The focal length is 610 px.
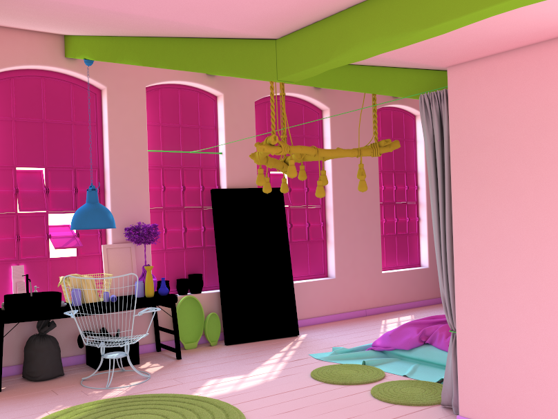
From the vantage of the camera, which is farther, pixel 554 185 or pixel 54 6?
pixel 554 185

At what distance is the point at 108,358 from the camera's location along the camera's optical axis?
22.0ft

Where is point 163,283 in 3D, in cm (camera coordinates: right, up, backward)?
(-147, -94, -772)

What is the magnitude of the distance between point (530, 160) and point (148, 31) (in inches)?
120

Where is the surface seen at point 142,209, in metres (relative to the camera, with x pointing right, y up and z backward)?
(-1.83, 0.00, -8.20)

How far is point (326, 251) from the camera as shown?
34.0 feet

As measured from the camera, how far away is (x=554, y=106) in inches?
169

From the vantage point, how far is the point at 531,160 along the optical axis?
14.5ft

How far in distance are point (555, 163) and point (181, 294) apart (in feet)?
18.4

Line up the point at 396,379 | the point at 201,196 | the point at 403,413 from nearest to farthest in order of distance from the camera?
the point at 403,413 < the point at 396,379 < the point at 201,196

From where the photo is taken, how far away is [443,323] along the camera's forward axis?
23.9 feet

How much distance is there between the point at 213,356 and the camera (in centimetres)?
783

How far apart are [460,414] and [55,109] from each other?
5922 millimetres

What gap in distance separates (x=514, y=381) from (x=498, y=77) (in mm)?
2266

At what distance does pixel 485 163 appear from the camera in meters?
4.73

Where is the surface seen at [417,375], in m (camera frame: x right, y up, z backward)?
(1.49, -1.79, -6.62)

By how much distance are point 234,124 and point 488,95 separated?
496 centimetres

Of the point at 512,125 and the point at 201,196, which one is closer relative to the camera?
the point at 512,125

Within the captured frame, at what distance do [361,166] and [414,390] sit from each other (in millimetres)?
2284

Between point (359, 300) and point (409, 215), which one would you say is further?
point (409, 215)

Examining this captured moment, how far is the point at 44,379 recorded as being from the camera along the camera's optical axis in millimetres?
6845

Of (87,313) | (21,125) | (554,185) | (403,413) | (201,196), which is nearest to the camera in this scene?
(554,185)

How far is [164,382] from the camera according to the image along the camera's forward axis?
664 centimetres
